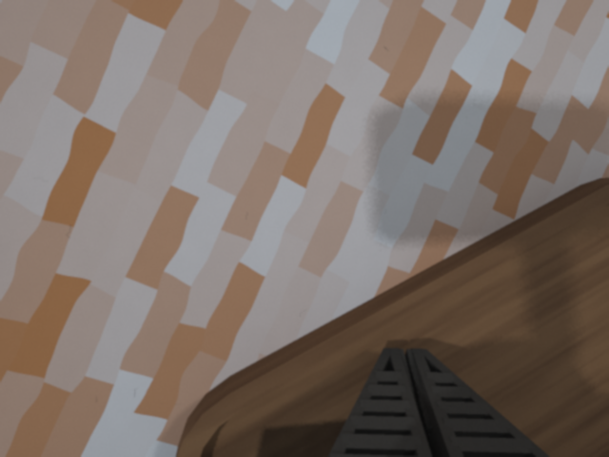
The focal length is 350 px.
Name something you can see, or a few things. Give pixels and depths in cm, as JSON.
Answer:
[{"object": "tray", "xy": [478, 330], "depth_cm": 13.7}]

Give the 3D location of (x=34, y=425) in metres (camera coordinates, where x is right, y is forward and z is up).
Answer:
(-0.086, 0.112, -0.062)

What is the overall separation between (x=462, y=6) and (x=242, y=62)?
0.082 m

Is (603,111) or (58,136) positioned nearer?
(58,136)

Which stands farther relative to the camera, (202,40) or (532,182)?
(532,182)

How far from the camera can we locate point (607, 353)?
0.151m

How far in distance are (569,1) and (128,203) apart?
176 mm

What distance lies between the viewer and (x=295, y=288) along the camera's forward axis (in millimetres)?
124

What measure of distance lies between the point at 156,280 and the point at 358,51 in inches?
4.01

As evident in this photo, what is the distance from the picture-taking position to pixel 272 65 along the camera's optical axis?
0.376ft

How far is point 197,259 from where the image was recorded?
0.381 ft

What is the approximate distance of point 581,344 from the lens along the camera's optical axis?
14.8cm

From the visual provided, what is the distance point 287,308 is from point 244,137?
6.1cm

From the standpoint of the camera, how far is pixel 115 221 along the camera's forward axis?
110 mm

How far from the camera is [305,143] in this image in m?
0.119

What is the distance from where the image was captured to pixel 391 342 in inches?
5.12

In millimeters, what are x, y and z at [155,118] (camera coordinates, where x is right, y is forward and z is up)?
(-46, 109, 34)
